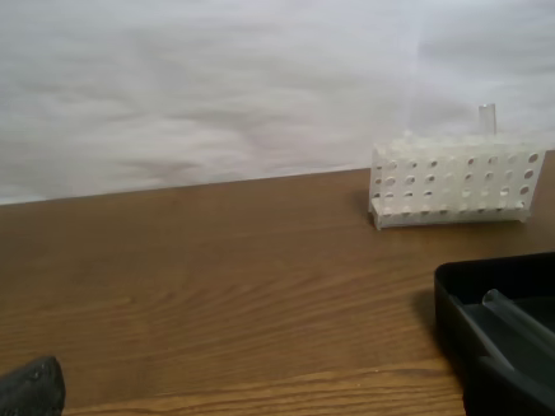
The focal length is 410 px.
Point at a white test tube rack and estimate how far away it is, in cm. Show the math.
Pixel: (455, 181)
Edge pixels: (371, 170), (544, 160)
Span in the image = √((544 - 371)² + (170 - 160)²) = 173 px
Physical span ≈ 18.8 cm
Depth = focal length · physical span / span in the image = 410 · 18.8 / 173 = 44.6 cm
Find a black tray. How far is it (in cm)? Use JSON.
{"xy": [537, 286], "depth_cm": 35.7}
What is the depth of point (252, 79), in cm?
56.8
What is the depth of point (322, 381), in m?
0.304
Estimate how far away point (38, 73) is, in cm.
53.7
